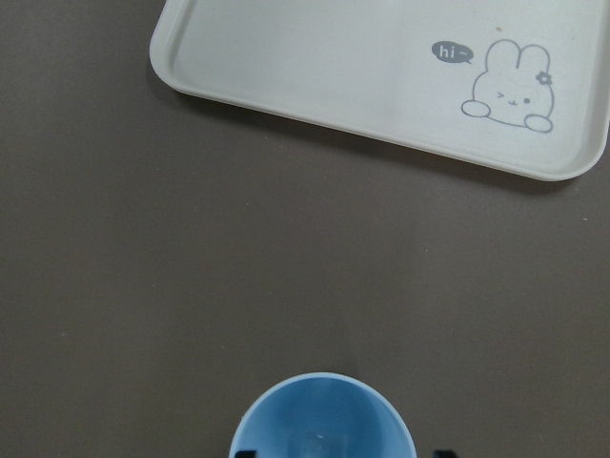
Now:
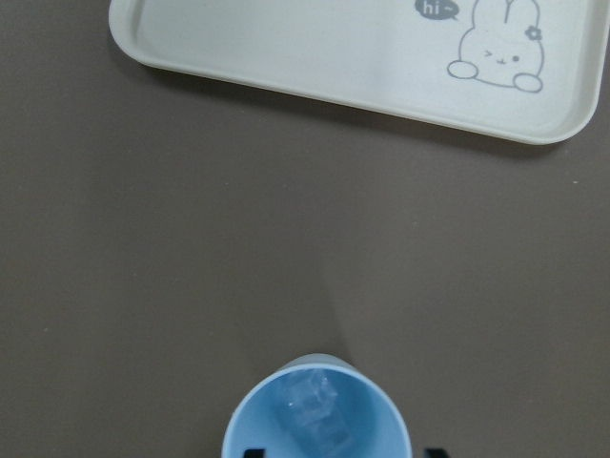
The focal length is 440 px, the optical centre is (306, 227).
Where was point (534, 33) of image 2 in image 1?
[544, 78]
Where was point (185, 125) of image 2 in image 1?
[211, 148]
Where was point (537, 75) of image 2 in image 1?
[547, 117]
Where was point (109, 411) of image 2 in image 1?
[115, 420]
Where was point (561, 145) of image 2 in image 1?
[572, 183]
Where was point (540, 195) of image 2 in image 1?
[551, 229]
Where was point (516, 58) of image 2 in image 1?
[527, 100]
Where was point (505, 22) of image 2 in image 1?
[517, 67]
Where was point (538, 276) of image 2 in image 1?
[549, 309]
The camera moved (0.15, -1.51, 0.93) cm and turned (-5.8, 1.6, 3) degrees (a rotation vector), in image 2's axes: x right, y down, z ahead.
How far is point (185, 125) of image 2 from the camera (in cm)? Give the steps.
Same point in image 1: (211, 148)
Lens distortion: small
Corrected for the turn = (211, 148) rotated by (5.8, -1.6, -3) degrees = (190, 106)
Shift in y = 106 − 125 = -19 px
Pixels from centre = 106 − 227 = -121 px
Depth = (focal length × move down − pixels from centre × move ahead) ÷ shift = (440 × (-1.51) − (-121) × 0.93) ÷ (-19) = (-664.4 − (-112.53)) ÷ (-19) = -551.87 ÷ (-19) = 29.0 cm
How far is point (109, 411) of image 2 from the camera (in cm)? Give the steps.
Same point in image 1: (115, 420)
Lens distortion: small
Corrected for the turn = (115, 420) rotated by (5.8, -1.6, -3) degrees = (117, 381)
Shift in y = 381 − 411 = -30 px
Pixels from centre = 381 − 227 = 154 px
Depth = (focal length × move down − pixels from centre × move ahead) ÷ shift = (440 × (-1.51) − 154 × 0.93) ÷ (-30) = (-664.4 − 143.22) ÷ (-30) = -807.62 ÷ (-30) = 26.9 cm
